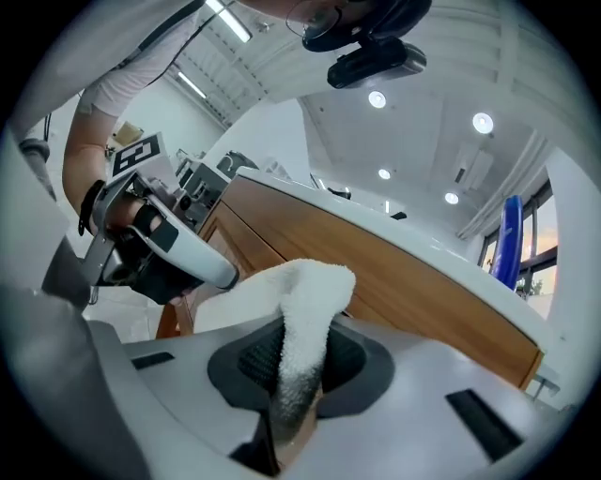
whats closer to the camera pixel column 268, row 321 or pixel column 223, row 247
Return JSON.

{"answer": "pixel column 268, row 321"}

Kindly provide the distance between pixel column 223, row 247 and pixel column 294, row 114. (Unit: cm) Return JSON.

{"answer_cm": 437.8}

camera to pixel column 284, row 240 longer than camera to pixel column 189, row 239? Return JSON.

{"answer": true}

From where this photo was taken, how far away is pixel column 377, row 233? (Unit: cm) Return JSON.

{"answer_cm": 11.4}

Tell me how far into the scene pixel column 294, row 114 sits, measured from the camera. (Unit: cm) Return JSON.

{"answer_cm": 302.8}

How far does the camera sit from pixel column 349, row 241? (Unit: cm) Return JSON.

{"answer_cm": 12.3}

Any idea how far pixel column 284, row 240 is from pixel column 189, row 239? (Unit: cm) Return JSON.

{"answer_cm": 9.3}

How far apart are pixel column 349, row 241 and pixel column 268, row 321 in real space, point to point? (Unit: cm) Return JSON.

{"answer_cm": 9.1}

